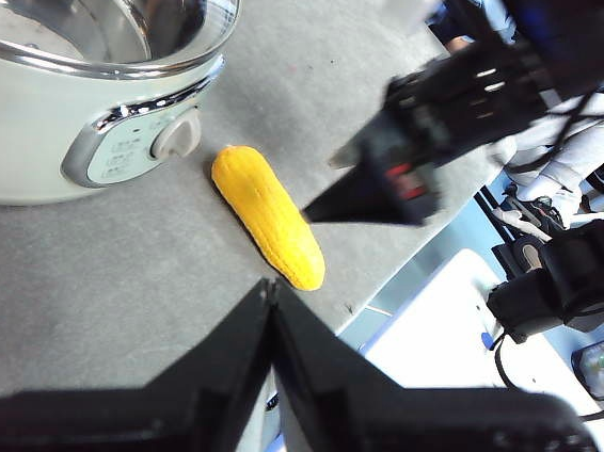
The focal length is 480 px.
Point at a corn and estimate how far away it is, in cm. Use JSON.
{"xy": [244, 179], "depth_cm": 38.5}
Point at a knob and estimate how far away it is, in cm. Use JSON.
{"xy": [178, 140], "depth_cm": 30.8}
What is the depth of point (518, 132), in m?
0.277
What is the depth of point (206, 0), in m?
0.323
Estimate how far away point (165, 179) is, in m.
0.379
